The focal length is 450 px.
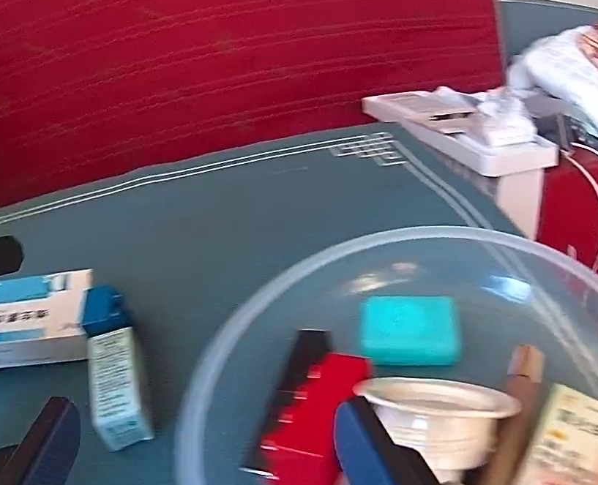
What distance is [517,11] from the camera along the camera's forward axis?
4.708 ft

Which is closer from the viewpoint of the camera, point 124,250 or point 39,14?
point 124,250

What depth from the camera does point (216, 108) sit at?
114.4cm

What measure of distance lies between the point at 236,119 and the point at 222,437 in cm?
108.5

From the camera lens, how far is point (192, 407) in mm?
178

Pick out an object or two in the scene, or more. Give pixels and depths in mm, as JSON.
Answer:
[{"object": "red block", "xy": [318, 431], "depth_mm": 146}, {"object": "bowl", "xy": [507, 324], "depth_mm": 230}, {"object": "white tube", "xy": [427, 431], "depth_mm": 154}, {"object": "yellow ointment box", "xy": [574, 461], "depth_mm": 121}]

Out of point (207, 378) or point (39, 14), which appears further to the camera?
point (39, 14)

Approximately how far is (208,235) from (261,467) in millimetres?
227

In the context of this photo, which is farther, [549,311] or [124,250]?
[124,250]

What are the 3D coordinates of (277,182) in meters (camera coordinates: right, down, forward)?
(-0.020, -0.058, 0.433)

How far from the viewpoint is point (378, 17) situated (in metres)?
1.18

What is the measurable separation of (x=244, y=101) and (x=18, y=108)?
1.981 feet

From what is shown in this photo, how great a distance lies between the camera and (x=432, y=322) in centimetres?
22.2

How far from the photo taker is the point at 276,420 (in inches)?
7.16

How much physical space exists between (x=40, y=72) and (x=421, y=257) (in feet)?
3.65

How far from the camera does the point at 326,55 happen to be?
3.868ft

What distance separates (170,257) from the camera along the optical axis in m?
0.34

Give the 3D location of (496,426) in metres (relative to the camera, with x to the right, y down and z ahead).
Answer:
(0.081, 0.068, 0.155)
